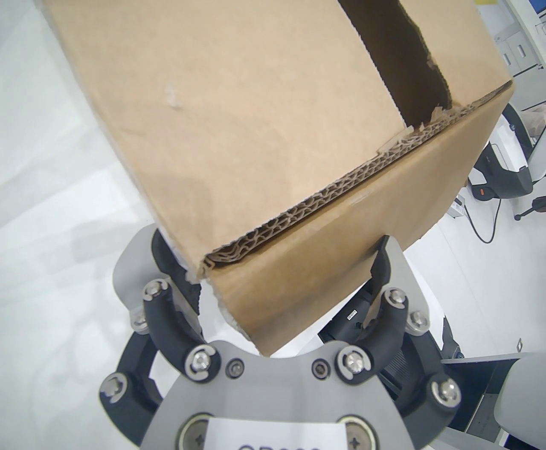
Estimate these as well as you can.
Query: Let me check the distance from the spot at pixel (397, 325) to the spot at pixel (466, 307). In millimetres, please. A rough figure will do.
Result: 1886
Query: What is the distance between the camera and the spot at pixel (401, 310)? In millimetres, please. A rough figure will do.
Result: 77
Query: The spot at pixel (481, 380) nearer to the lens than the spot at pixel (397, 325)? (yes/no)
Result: No.
